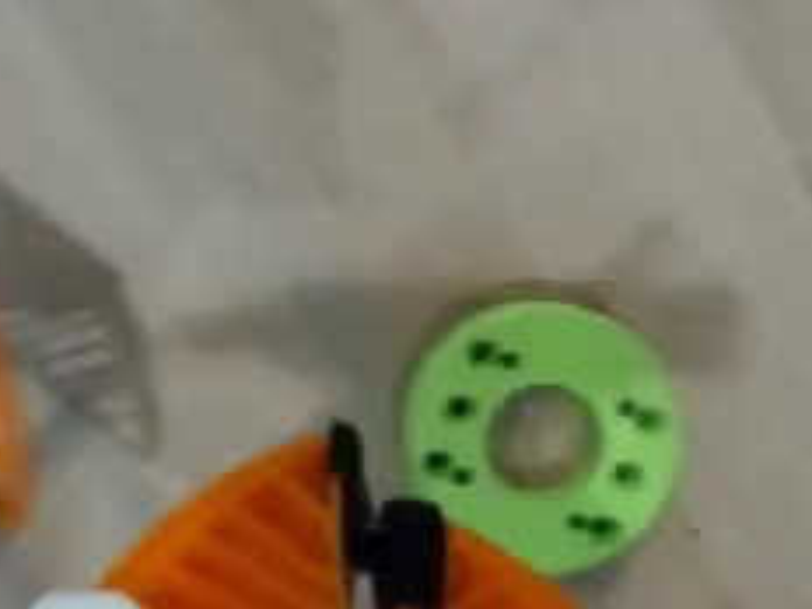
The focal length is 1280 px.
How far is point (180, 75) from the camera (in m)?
0.405
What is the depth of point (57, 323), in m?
0.414
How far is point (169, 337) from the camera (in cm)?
41.5
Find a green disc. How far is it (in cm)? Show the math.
Location: (540, 407)
Edges: (427, 354), (666, 500)
Size in pixels = √((666 - 427)² + (500 - 354)²) = 280 px
Physical size ≈ 8.9 cm
Distance from the camera = focal length · physical size / size in pixels = 1280 · 8.9 / 280 = 40.7 cm
